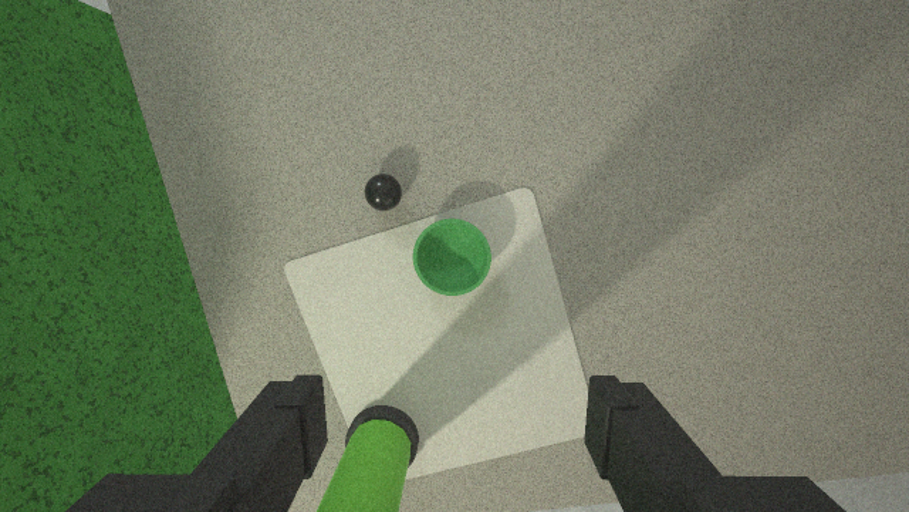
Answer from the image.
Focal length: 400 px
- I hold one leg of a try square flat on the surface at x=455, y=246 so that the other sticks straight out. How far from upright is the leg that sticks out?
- about 1 degree
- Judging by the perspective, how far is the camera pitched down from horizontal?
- about 78 degrees
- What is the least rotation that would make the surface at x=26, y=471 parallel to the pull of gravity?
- about 0 degrees
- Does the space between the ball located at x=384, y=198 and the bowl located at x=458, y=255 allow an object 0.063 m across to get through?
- no
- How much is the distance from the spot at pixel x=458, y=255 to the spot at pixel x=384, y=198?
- about 0.105 m
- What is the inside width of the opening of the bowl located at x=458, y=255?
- about 0.074 m
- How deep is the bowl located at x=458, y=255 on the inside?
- about 0.033 m
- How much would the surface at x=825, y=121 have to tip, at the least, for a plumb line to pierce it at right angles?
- about 0 degrees
